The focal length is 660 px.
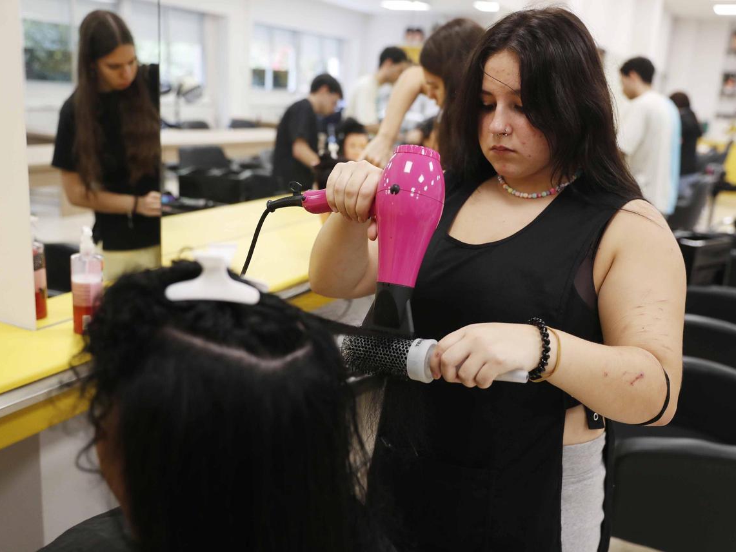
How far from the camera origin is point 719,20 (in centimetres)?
1232

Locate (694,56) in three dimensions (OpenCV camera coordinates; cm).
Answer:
(626, -421, 1273)

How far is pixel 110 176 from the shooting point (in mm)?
1821

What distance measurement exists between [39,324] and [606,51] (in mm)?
1441

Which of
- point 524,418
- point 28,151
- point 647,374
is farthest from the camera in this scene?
point 28,151

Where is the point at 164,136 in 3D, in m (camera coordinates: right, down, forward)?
(-0.68, -0.47, 2.21)

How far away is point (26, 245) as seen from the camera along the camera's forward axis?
1.43 meters

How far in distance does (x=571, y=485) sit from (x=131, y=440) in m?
0.71

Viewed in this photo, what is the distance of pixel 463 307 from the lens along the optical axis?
98cm

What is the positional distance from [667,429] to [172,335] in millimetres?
1865

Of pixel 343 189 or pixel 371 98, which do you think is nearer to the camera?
pixel 343 189

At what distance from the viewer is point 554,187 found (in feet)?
3.30

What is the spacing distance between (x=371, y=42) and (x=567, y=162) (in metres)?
3.12

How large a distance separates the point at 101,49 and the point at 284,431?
1.48m

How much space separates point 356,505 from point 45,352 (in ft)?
3.01

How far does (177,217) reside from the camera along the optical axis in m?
2.27

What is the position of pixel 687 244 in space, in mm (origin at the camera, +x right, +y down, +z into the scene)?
(1344, -134, 2789)

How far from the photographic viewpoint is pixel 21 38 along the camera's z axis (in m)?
1.35

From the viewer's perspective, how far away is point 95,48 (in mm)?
1705

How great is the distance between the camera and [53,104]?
1694 mm

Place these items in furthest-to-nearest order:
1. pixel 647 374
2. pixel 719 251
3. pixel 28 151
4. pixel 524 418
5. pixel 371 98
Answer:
pixel 371 98 > pixel 719 251 > pixel 28 151 > pixel 524 418 > pixel 647 374

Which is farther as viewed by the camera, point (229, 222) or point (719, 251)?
point (719, 251)
